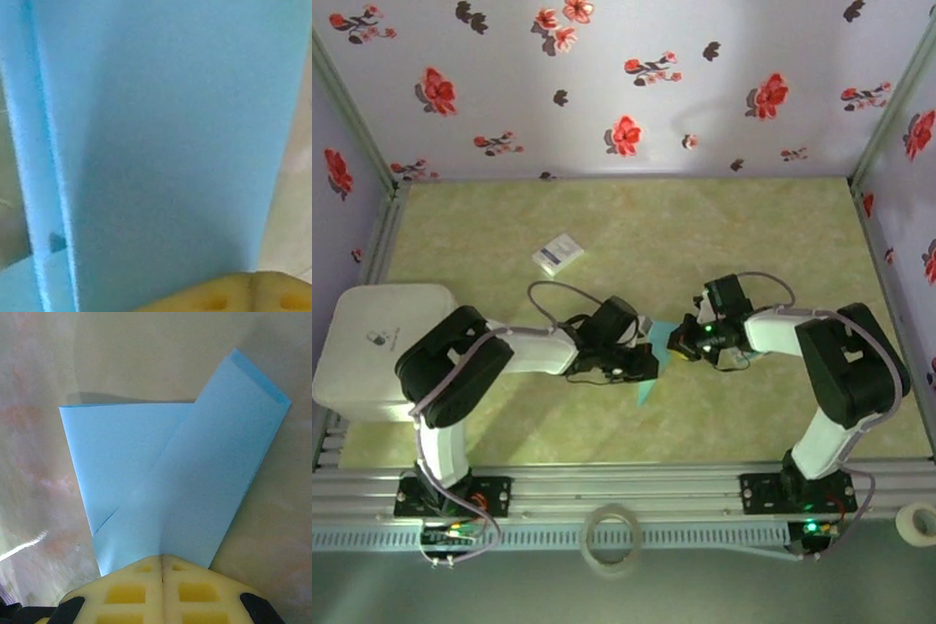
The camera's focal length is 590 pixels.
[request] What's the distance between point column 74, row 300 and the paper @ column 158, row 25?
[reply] About 3.8 centimetres.
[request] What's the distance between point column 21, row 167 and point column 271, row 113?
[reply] About 4.1 centimetres.
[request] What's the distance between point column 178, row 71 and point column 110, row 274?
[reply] About 2.9 centimetres.
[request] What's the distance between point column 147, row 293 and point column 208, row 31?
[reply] About 3.9 centimetres.
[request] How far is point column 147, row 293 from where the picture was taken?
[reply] About 8.9 centimetres.
